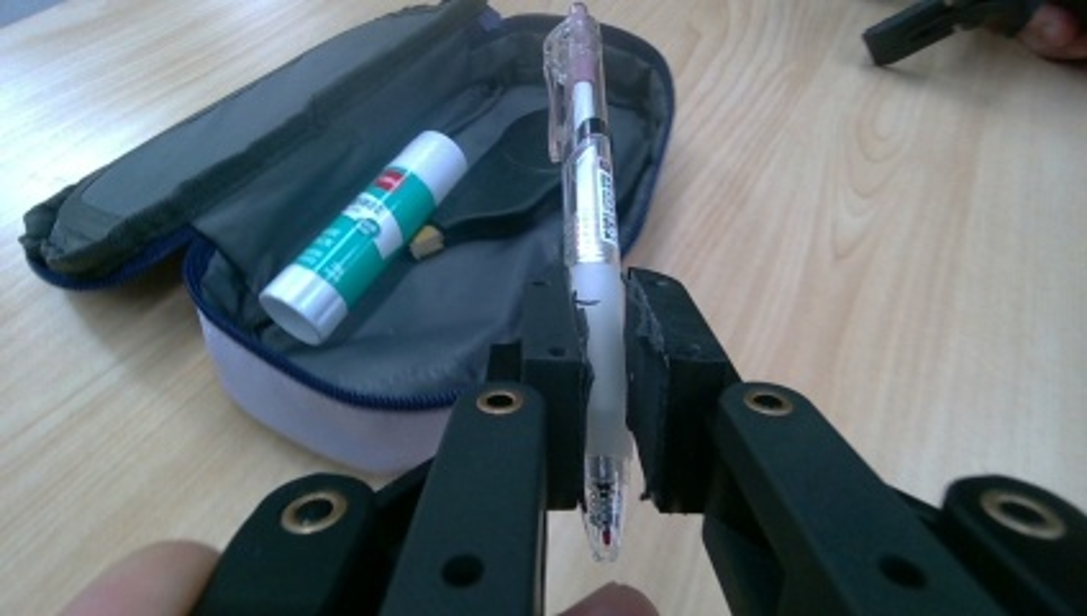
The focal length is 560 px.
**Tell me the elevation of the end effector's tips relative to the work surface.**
84 millimeters

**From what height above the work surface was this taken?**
173 millimeters

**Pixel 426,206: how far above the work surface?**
23 millimeters

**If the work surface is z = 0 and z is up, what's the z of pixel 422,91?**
31 millimeters

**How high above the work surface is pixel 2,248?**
0 millimeters

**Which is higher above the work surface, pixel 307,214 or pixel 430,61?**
pixel 430,61

